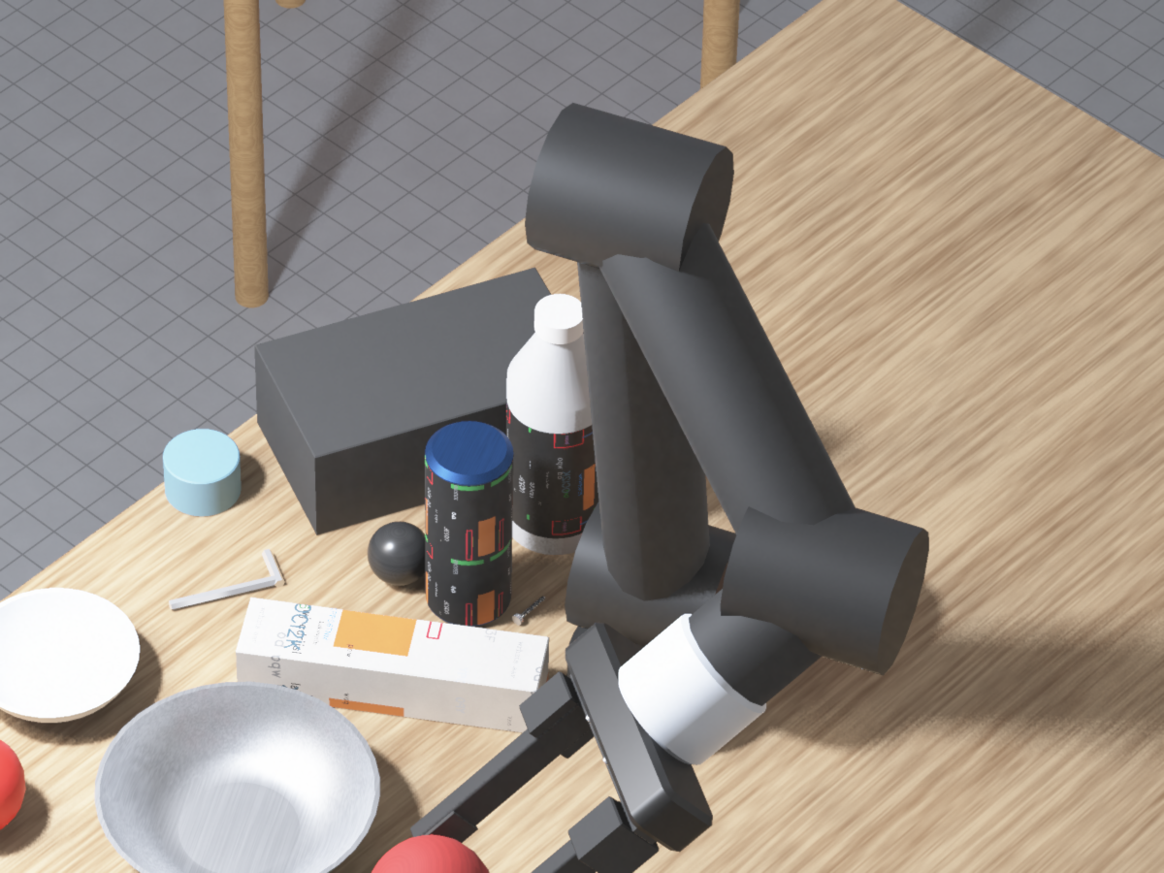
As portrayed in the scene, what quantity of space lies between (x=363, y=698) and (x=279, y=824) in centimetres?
10.4

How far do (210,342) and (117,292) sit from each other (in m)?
0.10

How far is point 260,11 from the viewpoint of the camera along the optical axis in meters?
4.63

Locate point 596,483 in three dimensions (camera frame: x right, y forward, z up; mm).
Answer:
(9, 3231, -29)

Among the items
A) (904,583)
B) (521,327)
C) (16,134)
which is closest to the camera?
(904,583)

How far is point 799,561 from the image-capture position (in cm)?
273.6

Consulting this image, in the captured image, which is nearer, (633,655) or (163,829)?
(633,655)

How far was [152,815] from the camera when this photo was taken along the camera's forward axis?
121.87 inches

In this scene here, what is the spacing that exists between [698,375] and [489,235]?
66.56 inches

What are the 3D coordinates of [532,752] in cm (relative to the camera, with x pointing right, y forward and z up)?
(-2.7, 285.0, -17.2)

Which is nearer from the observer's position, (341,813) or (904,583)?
(904,583)

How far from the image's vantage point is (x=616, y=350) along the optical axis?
2863mm

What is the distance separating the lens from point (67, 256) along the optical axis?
440.7 centimetres

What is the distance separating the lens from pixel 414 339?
10.794 ft

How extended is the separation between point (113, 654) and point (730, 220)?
21.91 inches

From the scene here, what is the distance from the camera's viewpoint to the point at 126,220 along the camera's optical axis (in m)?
4.44

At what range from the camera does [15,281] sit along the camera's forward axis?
172.61 inches
